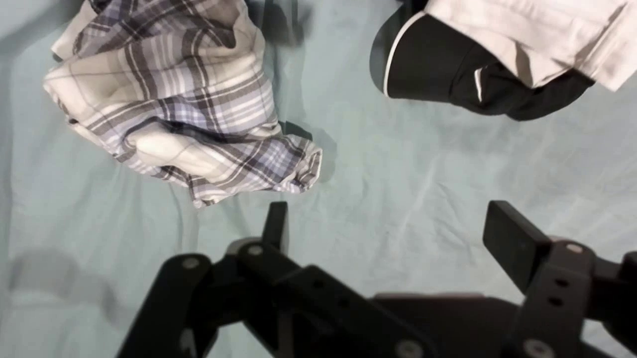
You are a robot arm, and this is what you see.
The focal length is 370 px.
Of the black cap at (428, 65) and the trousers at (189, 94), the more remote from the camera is the black cap.
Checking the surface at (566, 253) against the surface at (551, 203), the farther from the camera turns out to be the surface at (551, 203).
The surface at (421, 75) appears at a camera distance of 40.2 cm.
